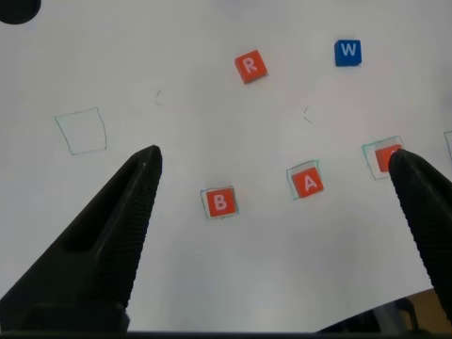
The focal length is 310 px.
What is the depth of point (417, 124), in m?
0.410
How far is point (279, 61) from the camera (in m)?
0.389
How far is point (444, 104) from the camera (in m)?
0.417
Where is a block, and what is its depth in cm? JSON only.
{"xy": [250, 62], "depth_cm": 36.9}
